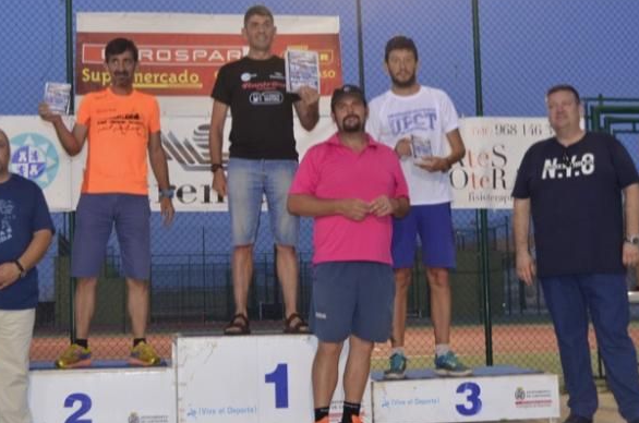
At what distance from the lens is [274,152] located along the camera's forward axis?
5.81 m

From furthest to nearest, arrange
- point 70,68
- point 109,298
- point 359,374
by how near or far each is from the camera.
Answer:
point 109,298
point 70,68
point 359,374

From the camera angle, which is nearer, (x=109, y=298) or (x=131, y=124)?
(x=131, y=124)

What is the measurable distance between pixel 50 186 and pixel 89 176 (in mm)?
1291

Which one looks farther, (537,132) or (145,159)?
(537,132)

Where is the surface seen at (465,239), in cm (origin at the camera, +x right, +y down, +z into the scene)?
(390, 75, 2351)

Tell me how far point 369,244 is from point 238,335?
3.82ft

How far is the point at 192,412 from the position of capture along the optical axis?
5551 millimetres

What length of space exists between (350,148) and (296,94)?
59cm

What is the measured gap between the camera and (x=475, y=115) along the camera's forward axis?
25.0 ft

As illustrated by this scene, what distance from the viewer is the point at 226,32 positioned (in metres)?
7.59

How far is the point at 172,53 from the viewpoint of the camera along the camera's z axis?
753cm

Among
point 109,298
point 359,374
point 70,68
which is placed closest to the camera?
point 359,374

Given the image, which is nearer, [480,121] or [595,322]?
[595,322]

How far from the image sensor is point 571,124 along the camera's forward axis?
596 centimetres

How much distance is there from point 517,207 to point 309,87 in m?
1.75

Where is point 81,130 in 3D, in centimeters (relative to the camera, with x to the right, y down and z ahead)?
(-164, -56, 581)

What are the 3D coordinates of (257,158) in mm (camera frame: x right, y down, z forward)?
(-417, -357, 5774)

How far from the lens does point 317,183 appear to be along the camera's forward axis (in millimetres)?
5344

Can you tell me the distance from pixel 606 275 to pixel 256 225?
7.64 ft

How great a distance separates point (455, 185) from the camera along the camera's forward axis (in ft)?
25.0

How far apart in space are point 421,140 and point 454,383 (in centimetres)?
166

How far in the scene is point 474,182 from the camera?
7618 millimetres
